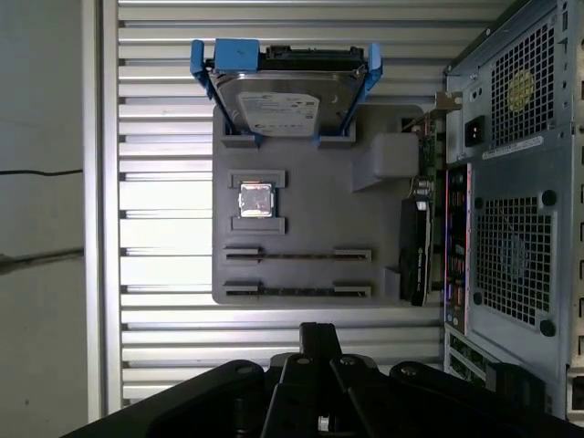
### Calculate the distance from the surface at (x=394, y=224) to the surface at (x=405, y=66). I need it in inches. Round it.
approx. 7 inches

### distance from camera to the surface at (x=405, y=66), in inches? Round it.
approx. 15 inches

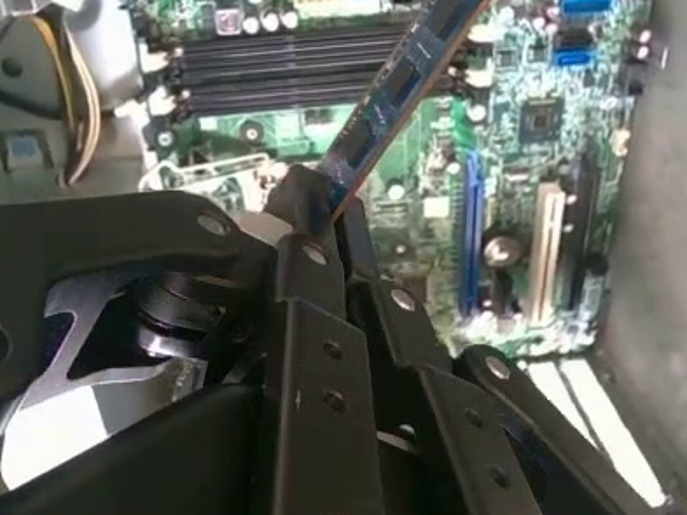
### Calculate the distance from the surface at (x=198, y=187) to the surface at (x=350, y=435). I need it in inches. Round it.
approx. 11 inches

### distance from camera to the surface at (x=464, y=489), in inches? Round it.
approx. 3 inches

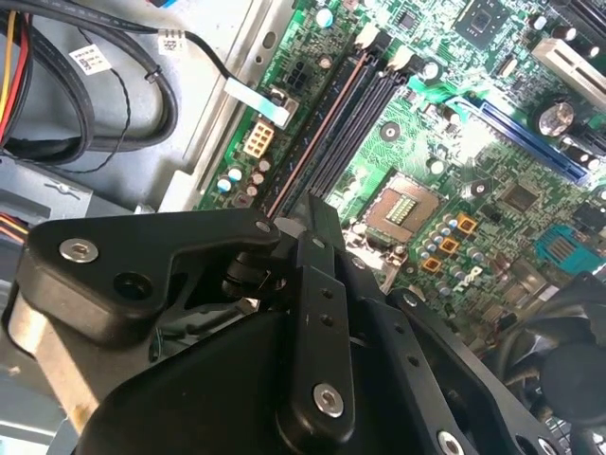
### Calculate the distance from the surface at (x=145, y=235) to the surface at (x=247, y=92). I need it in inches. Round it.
approx. 5 inches

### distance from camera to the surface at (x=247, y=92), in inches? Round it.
approx. 8 inches

